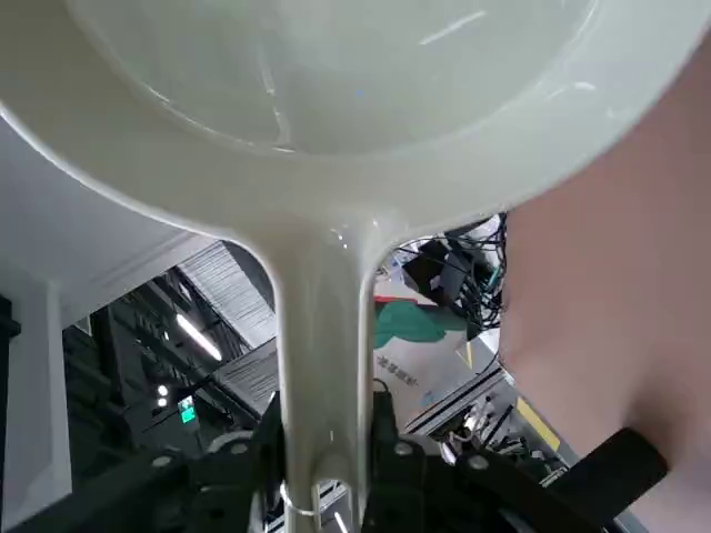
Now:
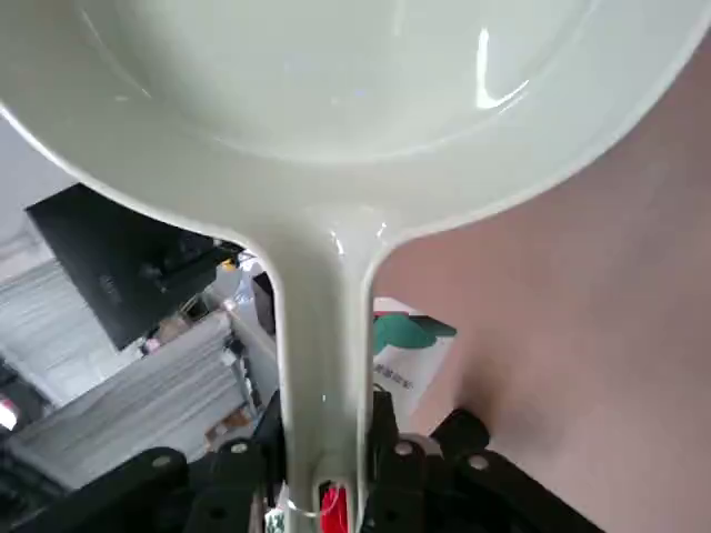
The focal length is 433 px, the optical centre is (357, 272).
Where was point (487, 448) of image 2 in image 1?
[662, 476]
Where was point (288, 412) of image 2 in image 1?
on the gripper
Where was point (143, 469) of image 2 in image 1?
on the gripper
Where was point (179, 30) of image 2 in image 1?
[260, 205]
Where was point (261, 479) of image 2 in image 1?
on the gripper
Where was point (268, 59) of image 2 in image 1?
[350, 228]
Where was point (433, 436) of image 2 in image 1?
[591, 454]
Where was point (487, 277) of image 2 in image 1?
[669, 297]
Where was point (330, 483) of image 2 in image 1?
moved
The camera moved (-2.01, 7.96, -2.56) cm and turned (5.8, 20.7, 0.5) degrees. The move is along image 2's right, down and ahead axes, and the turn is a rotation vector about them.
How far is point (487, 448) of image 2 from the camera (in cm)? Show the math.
Match in image 1: (662, 476)
Lens distortion: small
Without the rotation = (662, 476) rotated by (-5.8, -20.7, -0.5) degrees = (479, 492)
Parallax in y = 492 - 448 = 44 px
Pixels from centre = 492 - 272 = 220 px
Depth = (focal length * move down - pixels from centre * move ahead) / parallax = (433 * 7.96 - 220 * (-2.56)) / 44 = (3446.68 - (-563.2)) / 44 = 4009.88 / 44 = 91.1 cm
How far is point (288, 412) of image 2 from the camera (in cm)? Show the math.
Match in image 1: it moves with the camera, so can't triangulate
Depth by eye ~ 13.0 cm
